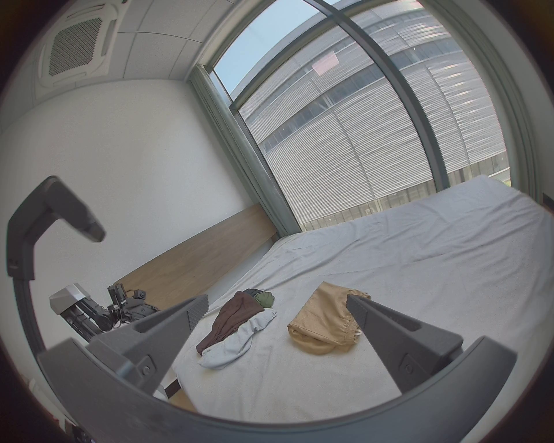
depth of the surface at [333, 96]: 97cm.
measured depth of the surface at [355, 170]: 113cm.
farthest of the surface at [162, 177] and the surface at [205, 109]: The surface at [205, 109].
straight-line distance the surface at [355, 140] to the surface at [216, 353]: 158cm.
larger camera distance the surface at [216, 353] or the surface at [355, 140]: The surface at [355, 140].
